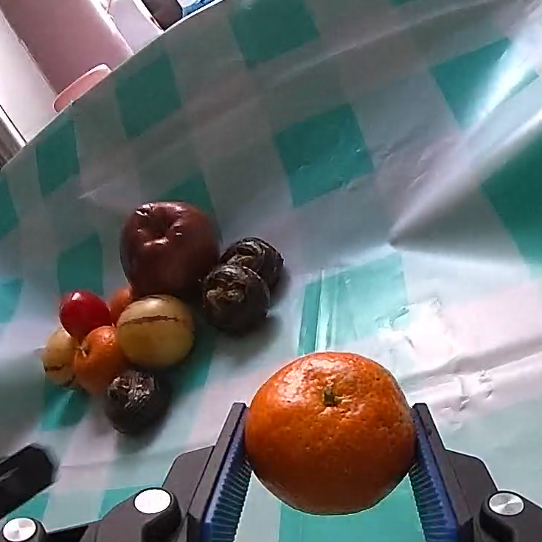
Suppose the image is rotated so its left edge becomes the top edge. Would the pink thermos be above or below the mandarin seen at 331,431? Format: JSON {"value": "above"}
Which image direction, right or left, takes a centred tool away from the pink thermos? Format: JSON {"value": "right"}
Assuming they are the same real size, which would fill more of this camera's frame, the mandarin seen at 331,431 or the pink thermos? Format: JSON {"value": "the mandarin"}
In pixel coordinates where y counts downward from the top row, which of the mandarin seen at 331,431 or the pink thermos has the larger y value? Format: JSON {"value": "the mandarin"}
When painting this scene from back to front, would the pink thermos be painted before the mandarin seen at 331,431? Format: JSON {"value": "yes"}
